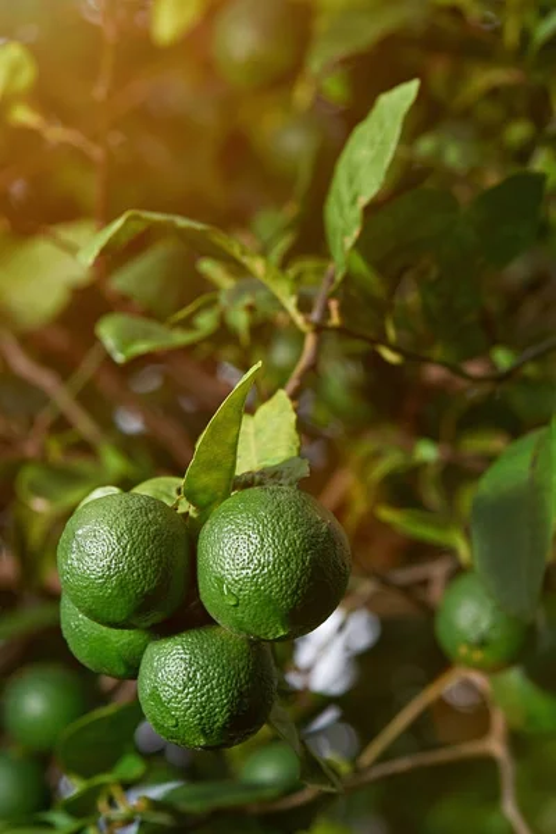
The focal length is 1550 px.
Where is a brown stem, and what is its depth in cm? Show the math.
Pixel: (312, 335)
Opposite edges: (292, 396), (332, 266)
Apparent size = √((332 - 292)² + (396 - 266)²) = 136 px
Real size ≈ 4.9 cm
Depth = focal length × real size / apparent size = 1550 × 4.9 / 136 = 55.8 cm
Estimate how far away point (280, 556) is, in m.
0.47
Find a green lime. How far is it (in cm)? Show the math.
Pixel: (271, 563)
Opposite edges: (217, 622), (324, 508)
Apparent size = √((324 - 217)² + (622 - 508)²) = 156 px
Real size ≈ 4.8 cm
Depth = focal length × real size / apparent size = 1550 × 4.8 / 156 = 47.7 cm
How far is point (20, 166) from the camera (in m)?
0.84
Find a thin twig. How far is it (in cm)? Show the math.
Pixel: (387, 772)
Opposite edges: (248, 811), (489, 744)
Apparent size = √((489 - 248)² + (811 - 744)²) = 250 px
Real size ≈ 10.9 cm
Depth = focal length × real size / apparent size = 1550 × 10.9 / 250 = 67.6 cm
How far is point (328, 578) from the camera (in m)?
0.48
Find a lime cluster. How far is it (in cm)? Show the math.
Pixel: (236, 592)
Opposite edges: (64, 631), (348, 570)
Apparent size = √((348 - 64)² + (631 - 570)²) = 290 px
Real size ≈ 9.0 cm
Depth = focal length × real size / apparent size = 1550 × 9.0 / 290 = 48.1 cm
